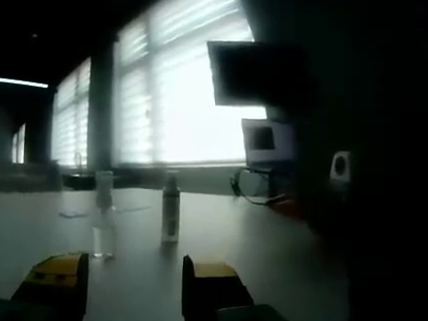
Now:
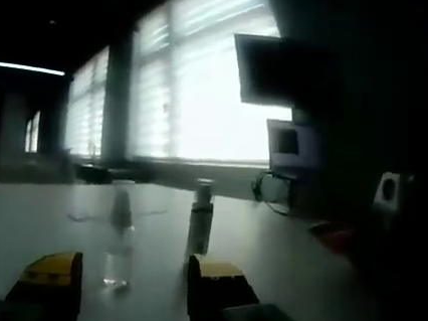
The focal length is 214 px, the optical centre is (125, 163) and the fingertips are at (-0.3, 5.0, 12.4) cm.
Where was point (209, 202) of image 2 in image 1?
[177, 189]
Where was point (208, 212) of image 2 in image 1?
[176, 197]
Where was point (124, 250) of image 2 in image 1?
[107, 225]
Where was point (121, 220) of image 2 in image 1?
[103, 203]
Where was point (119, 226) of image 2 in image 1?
[102, 207]
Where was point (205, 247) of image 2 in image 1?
[176, 225]
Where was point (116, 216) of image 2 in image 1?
[99, 200]
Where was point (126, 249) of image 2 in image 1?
[109, 225]
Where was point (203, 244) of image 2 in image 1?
[174, 222]
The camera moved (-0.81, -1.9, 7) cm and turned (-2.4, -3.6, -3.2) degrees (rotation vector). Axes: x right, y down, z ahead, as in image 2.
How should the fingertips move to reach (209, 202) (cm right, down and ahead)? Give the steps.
In image 1: (177, 189)
Lens distortion: too large to triangulate
Depth by eye ~ 26.6 cm
Right of the camera ~ 11.2 cm
Down from the camera ~ 5.2 cm
From the fingertips = (right, down, depth) - fingertips = (11.2, 5.2, 26.6) - (-0.3, 5.0, 12.4) = (11.5, 0.2, 14.2) cm
Between the fingers? no
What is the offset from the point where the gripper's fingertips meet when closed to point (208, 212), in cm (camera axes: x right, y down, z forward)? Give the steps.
In image 1: (176, 197)
Lens distortion: too large to triangulate
Depth by eye ~ 26.2 cm
Right of the camera ~ 11.0 cm
Down from the camera ~ 6.5 cm
From the fingertips = (right, down, depth) - fingertips = (11.0, 6.5, 26.2) - (-0.3, 5.0, 12.4) = (11.3, 1.5, 13.8) cm
Between the fingers? no
